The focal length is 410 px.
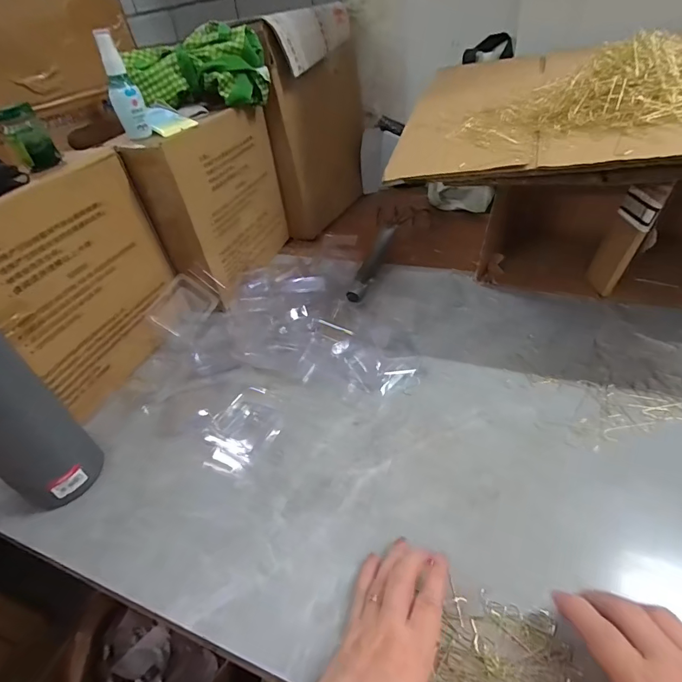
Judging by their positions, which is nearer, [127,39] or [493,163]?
[493,163]

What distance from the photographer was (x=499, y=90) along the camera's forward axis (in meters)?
0.60

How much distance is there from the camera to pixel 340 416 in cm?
50.1

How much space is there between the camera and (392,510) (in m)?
0.40

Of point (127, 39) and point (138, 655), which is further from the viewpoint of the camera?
point (127, 39)

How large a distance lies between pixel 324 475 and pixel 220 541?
119mm

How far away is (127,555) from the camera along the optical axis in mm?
400

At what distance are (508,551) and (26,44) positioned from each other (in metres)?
0.95

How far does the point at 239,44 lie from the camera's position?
63.8cm

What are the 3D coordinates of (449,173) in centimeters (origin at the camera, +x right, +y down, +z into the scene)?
(12.4, -19.2, 46.9)

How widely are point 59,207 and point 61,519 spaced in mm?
352

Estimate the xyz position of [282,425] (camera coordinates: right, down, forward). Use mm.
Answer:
(-73, 105, 511)

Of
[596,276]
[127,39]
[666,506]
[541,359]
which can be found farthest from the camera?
[127,39]

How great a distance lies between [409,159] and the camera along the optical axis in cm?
51.6

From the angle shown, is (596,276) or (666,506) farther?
(596,276)

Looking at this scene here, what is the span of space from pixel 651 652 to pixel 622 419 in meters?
0.26

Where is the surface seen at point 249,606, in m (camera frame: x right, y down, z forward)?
(-0.079, 0.228, 0.353)

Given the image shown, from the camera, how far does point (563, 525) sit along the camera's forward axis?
0.37 metres

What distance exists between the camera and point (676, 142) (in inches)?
15.55

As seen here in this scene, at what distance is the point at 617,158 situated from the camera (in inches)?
15.89

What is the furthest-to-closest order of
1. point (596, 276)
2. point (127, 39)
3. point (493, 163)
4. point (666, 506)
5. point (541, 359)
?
1. point (127, 39)
2. point (596, 276)
3. point (541, 359)
4. point (493, 163)
5. point (666, 506)

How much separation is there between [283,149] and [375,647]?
2.531 ft

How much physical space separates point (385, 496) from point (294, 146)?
66.8cm
